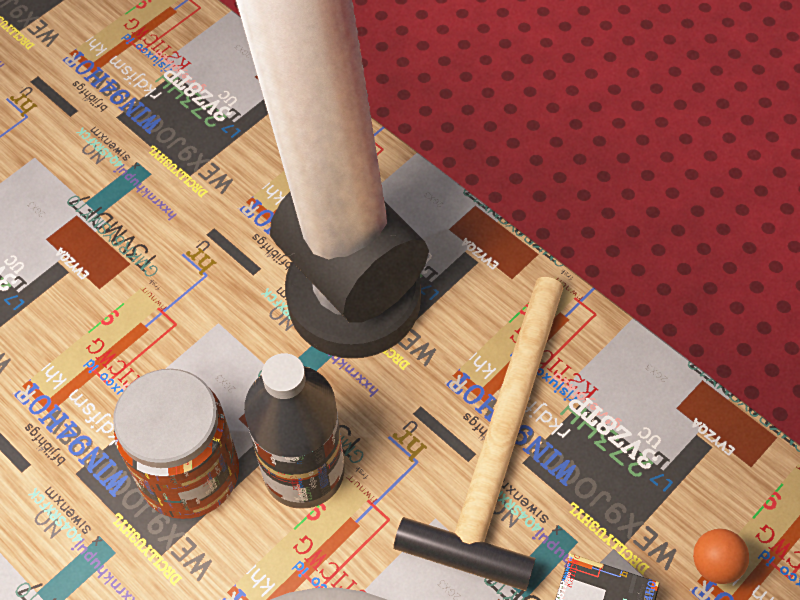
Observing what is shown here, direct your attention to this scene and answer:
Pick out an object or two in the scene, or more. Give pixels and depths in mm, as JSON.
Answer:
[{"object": "ball", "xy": [721, 556], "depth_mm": 975}, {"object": "jar", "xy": [176, 443], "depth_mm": 943}]

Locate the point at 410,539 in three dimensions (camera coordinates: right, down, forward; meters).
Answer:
(0.008, 0.190, 1.002)

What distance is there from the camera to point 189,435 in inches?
37.24

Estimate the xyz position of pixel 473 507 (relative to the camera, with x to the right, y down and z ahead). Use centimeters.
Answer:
(5.9, 16.6, 101.4)

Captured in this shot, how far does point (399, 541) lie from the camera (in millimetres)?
1004

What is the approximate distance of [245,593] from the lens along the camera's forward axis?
3.306 ft

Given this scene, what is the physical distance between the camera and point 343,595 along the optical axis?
0.991 meters

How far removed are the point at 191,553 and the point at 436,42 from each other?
4.825ft

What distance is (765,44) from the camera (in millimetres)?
2297

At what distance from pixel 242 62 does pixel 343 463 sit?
1.496ft

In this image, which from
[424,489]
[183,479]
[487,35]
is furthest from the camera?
[487,35]

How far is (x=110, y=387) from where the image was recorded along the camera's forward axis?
109.9 centimetres

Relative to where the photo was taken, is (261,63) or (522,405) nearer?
(261,63)

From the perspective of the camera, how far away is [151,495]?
3.283ft

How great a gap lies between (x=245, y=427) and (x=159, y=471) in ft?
0.455

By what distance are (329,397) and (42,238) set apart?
387 millimetres

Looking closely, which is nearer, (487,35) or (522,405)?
(522,405)

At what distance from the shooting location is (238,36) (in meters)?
1.295
